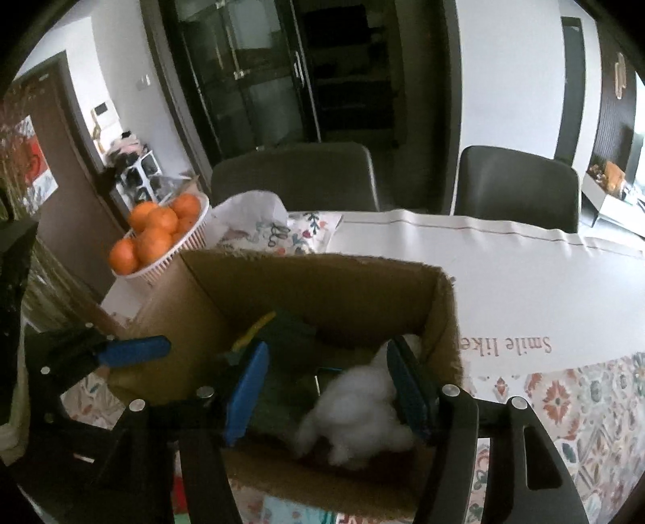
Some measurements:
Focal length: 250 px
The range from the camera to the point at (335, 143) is 425 millimetres.
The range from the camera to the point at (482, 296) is 291 millimetres.
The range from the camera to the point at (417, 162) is 1301 millimetres.
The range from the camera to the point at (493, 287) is 296 millimetres.
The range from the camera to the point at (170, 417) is 62 millimetres.
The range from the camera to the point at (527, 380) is 203 millimetres.
